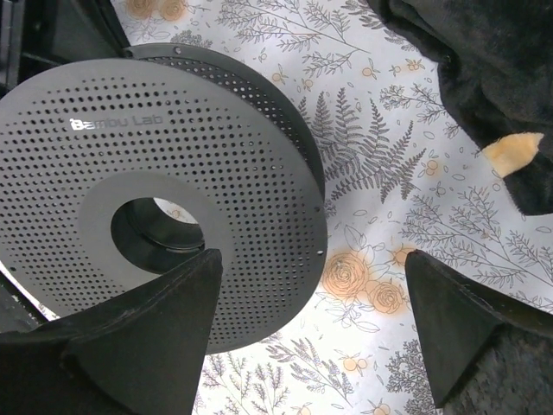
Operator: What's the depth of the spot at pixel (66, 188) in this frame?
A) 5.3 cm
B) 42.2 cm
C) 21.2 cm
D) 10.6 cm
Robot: C
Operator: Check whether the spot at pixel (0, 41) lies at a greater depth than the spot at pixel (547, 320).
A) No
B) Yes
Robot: B
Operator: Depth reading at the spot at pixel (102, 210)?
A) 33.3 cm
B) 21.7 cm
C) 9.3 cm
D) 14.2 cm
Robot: B
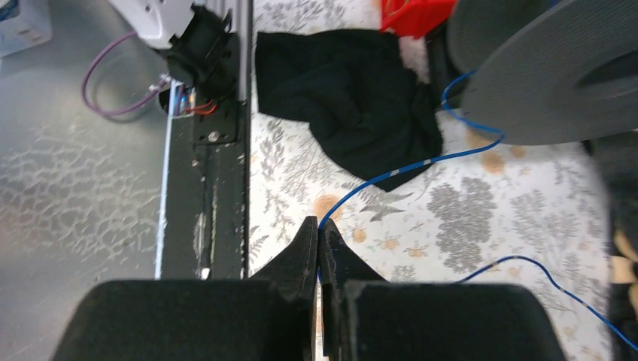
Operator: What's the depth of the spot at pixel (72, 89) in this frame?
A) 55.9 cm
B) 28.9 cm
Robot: A
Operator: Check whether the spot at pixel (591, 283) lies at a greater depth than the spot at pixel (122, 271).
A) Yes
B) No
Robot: B
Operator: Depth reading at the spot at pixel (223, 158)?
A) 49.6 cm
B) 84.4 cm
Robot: A
